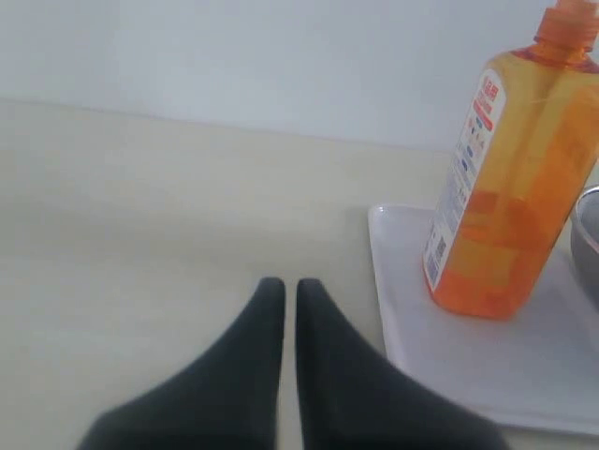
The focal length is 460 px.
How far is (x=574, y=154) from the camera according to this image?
1.012ft

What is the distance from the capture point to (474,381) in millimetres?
336

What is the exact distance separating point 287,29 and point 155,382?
0.45 metres

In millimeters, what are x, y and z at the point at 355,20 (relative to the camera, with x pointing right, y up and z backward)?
(72, 230, -581)

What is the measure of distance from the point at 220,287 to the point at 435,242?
195 millimetres

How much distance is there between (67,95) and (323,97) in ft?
1.16

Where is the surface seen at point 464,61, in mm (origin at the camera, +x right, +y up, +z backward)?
(219, 186, -608)

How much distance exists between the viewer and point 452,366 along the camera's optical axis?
34.4cm

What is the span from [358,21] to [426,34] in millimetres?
88

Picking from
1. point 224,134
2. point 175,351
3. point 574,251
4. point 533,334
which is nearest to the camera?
point 175,351

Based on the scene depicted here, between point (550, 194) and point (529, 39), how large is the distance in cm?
35.0

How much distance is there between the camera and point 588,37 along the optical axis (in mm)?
291

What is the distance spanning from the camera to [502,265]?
36.4cm

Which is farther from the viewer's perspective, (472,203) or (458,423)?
(472,203)

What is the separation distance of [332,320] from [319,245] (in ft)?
1.17

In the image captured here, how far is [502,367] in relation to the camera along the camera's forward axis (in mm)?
349

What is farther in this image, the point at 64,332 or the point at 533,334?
the point at 533,334

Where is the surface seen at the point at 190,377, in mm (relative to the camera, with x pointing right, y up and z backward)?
(-18, -29, -77)

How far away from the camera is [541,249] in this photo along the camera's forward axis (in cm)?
35.3

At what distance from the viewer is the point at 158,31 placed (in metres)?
0.59

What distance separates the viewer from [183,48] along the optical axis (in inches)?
23.80

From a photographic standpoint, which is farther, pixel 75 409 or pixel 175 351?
pixel 175 351

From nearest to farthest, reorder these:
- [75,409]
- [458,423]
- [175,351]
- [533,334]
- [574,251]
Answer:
1. [458,423]
2. [75,409]
3. [175,351]
4. [533,334]
5. [574,251]
